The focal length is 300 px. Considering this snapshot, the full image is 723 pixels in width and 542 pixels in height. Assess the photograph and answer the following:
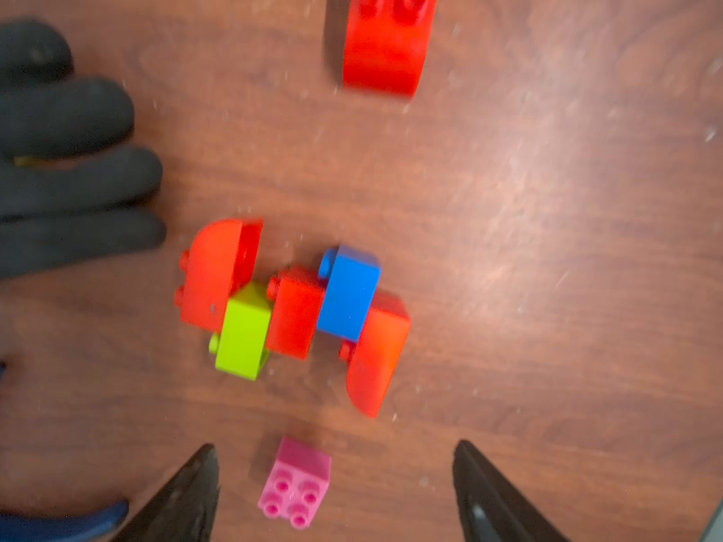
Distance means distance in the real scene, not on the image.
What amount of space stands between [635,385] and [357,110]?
203mm

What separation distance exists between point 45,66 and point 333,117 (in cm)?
12.3

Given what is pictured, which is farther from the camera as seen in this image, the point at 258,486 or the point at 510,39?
the point at 258,486

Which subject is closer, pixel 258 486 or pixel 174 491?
pixel 174 491

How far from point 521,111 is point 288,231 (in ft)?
0.396

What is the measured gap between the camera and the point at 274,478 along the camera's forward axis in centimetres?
16.1

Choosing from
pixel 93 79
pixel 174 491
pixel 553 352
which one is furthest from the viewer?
pixel 553 352

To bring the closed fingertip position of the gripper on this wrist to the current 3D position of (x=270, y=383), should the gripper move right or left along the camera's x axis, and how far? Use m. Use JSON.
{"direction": "left", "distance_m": 0.046}

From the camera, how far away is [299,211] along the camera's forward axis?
153mm

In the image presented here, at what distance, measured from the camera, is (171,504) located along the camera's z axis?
0.212ft

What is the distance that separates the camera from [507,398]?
0.178 meters

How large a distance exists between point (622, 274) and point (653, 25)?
0.331 ft

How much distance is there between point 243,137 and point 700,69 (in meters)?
0.203

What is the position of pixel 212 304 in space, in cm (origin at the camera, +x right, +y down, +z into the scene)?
(-6.5, 1.4, 12.7)

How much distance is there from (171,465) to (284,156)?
0.634 ft

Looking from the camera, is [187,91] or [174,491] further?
[187,91]

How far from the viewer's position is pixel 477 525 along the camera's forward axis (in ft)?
0.264

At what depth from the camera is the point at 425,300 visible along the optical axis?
164 mm

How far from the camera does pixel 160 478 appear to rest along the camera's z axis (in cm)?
18.7

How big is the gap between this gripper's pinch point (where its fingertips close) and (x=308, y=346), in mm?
47

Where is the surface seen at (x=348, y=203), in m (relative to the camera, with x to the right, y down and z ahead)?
(-0.007, -0.031, 0.153)

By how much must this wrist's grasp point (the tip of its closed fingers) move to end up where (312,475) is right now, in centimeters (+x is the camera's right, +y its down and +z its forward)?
(-2.1, 5.3, 6.9)

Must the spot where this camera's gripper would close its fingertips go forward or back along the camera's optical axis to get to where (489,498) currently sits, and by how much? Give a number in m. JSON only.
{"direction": "back", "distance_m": 0.021}

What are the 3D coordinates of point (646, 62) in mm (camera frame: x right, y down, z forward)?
(122, -84, 142)

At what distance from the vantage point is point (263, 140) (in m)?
0.145

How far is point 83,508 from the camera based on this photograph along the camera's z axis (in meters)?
0.192

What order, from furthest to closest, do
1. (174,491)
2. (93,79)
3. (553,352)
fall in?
(553,352), (93,79), (174,491)
